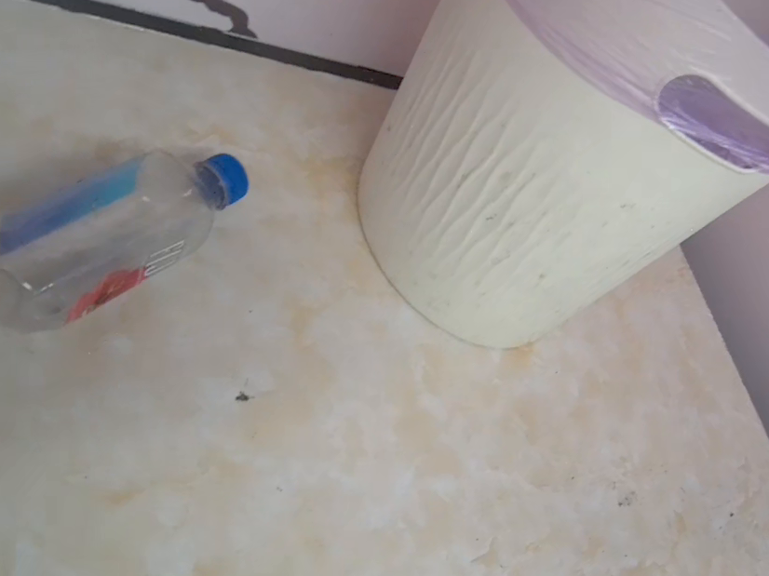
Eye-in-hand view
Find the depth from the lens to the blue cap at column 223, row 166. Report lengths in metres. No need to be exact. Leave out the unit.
0.41

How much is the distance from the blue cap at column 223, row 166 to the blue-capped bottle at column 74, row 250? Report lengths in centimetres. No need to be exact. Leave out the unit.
10

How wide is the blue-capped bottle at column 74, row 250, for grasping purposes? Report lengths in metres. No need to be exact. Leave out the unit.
0.07

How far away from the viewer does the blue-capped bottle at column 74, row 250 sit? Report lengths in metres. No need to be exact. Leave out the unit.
0.38

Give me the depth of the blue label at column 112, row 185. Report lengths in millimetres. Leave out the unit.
375

